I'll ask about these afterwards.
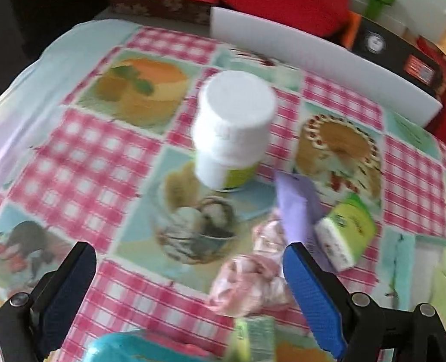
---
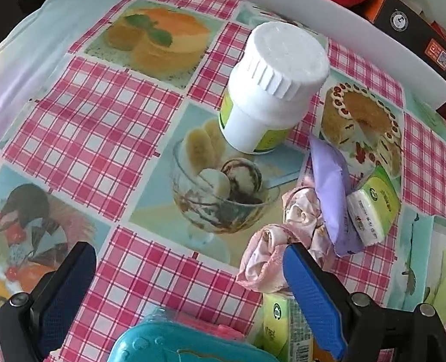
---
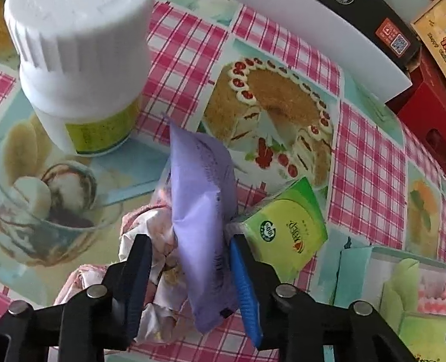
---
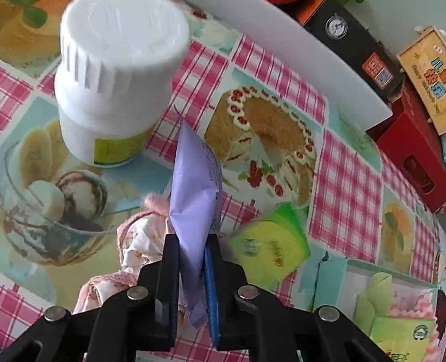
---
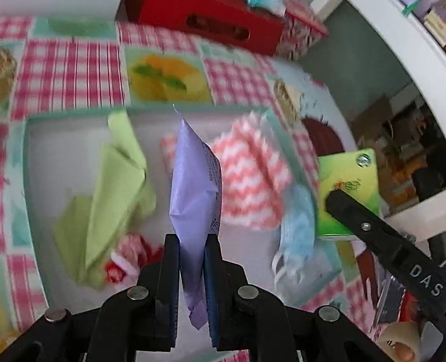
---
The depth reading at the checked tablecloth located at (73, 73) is 23.8 cm.
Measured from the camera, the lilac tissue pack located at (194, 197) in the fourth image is 12.0 cm away.
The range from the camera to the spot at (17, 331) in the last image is 12.2 cm.
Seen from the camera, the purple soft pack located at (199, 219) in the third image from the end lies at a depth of 11.0 cm.
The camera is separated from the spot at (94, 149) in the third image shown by 12.3 cm.
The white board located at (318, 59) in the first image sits 34.8 cm from the camera.
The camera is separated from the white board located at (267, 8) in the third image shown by 25.8 cm.
